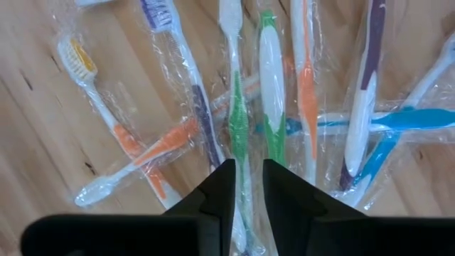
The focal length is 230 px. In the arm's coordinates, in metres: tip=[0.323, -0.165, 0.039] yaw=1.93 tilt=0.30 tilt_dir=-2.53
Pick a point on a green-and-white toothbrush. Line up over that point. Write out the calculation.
Green-and-white toothbrush: pixel (271, 62)
Going straight down, the gripper lands at: (249, 152)
Gap right in the picture: about 0.013 m
Gap up in the picture: about 0.056 m
Picture right, in the arm's axes = (cos(yaw), sin(yaw)) = (cos(1.93), sin(1.93)) = (-0.352, 0.936)
Picture up, in the arm's axes = (-sin(yaw), cos(yaw)) = (-0.936, -0.352)
Move = gap right * picture right + gap up * picture up = 0.013 * (-0.352, 0.936) + 0.056 * (-0.936, -0.352) = (-0.057, -0.008) m
Target = tip + move = (0.323, -0.165) + (-0.057, -0.008) = (0.266, -0.173) m
Distance to move = sqrt((-0.057)^2 + (-0.008)^2) = 0.058 m
Already lined up (within 0.02 m)? 0.058 >= 0.02, so no
